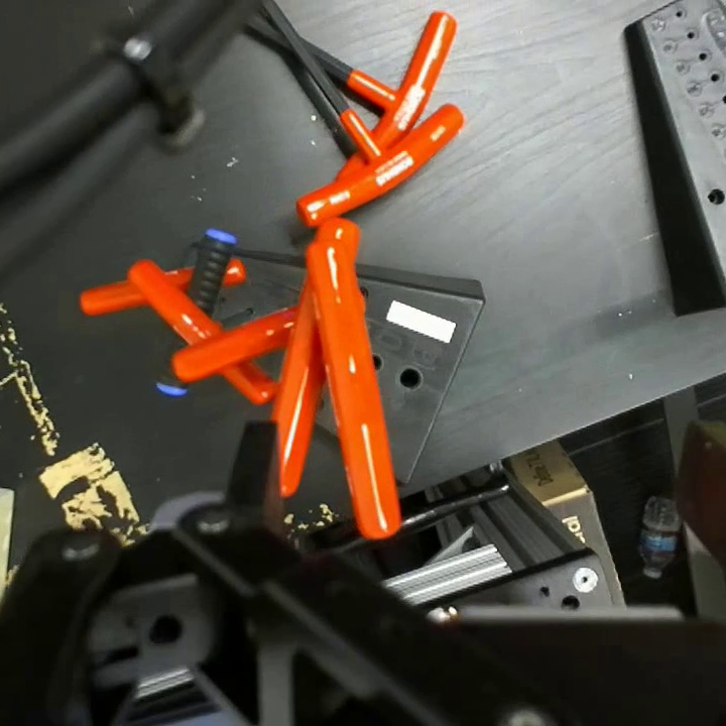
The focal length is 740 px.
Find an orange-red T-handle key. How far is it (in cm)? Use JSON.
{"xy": [329, 260], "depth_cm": 25.5}
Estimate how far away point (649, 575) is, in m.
1.367
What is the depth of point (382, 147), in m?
0.487
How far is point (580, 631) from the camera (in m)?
0.094
